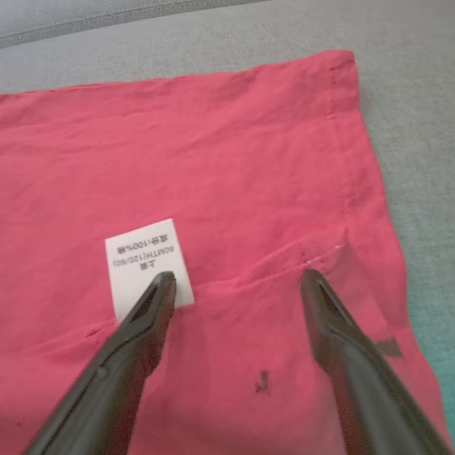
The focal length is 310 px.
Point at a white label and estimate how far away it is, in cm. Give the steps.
Location: (143, 251)
Edge pixels: (110, 279), (183, 260)
Apparent span = √((183 - 110)² + (279 - 260)²) = 75 px
Actual span ≈ 2.8 cm
Distance from the camera = focal length · actual span / apparent span = 310 · 2.8 / 75 = 11.6 cm
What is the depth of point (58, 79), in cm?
22.0
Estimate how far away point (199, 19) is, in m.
0.266
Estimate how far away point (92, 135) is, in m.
0.168
